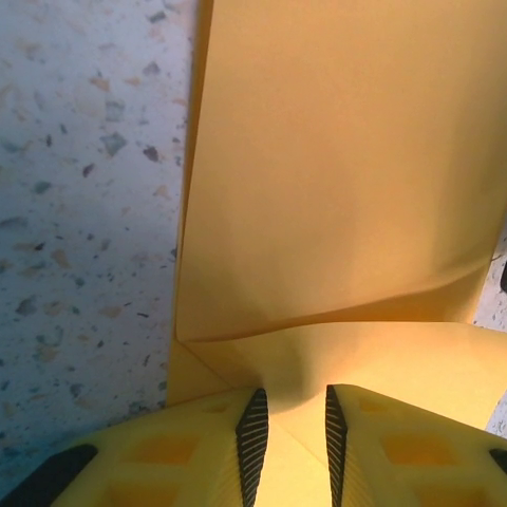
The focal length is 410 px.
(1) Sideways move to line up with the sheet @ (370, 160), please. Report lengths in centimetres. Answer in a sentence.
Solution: The lateral offset of the sheet @ (370, 160) from the gripper fingertips is 1.7 centimetres right.
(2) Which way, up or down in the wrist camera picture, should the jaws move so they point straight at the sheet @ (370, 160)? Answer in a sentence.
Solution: In this camera frame, the fingers aim at the sheet @ (370, 160) once they move up.
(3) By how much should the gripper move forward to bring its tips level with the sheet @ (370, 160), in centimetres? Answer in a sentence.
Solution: For the fingertips to be even with the sheet @ (370, 160), the arm must advance 2.1 centimetres.
